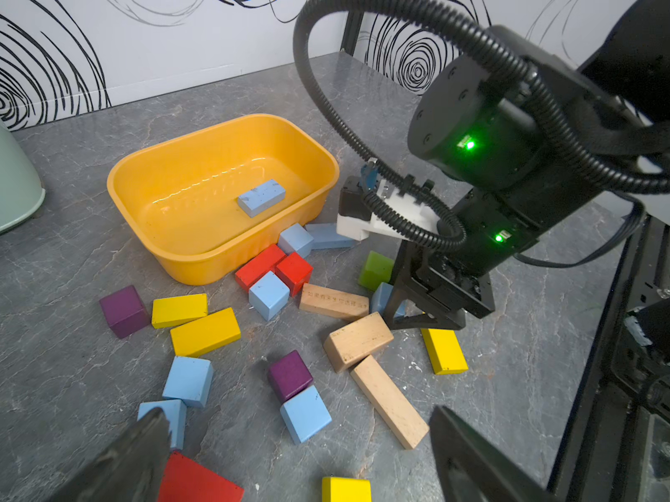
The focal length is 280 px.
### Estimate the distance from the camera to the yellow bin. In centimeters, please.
36.8 cm

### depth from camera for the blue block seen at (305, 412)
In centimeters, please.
22.6 cm

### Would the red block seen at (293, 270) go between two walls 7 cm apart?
yep

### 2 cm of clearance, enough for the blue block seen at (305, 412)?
nope

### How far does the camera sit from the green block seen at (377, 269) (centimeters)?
31.9 cm

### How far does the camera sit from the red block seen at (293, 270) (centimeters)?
30.2 cm

